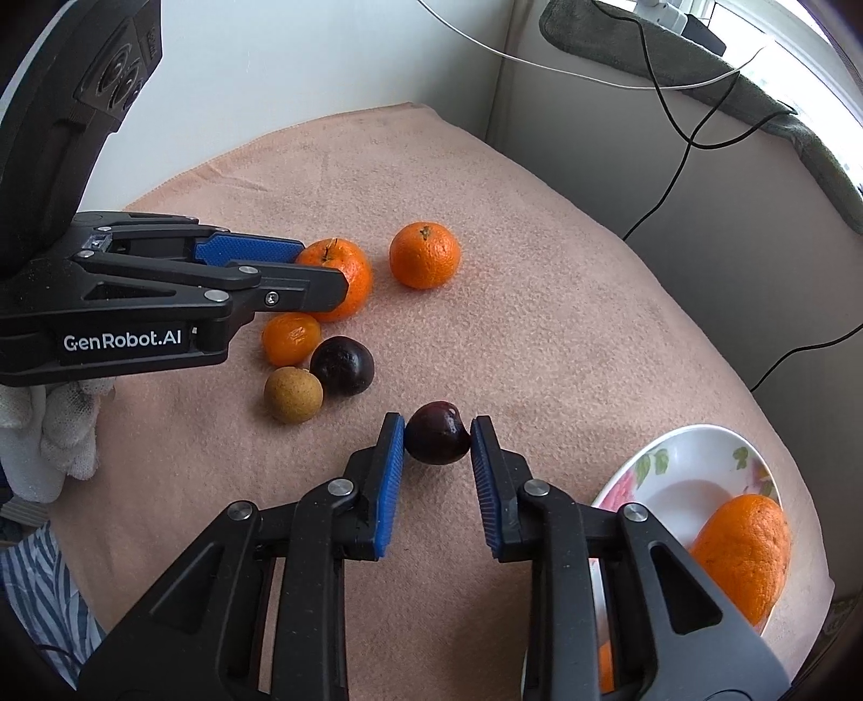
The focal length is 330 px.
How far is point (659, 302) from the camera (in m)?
0.194
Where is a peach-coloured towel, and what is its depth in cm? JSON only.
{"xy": [553, 332], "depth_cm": 17.2}
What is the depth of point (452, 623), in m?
0.096
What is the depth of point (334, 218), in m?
0.202
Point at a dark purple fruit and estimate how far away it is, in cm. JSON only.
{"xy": [436, 437], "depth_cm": 11.5}
